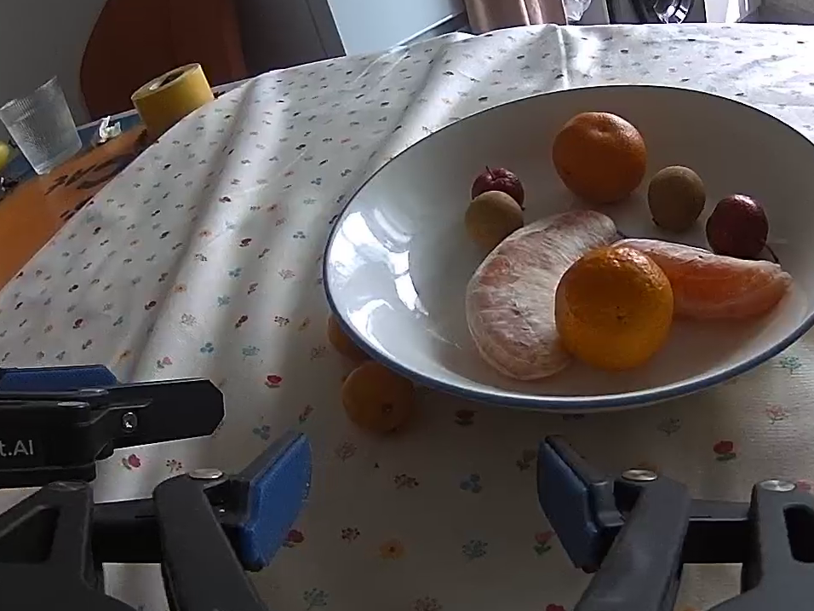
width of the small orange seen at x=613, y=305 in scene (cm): 3.8
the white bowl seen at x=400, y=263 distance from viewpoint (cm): 27.1
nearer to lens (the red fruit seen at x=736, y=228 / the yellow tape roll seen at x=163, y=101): red fruit
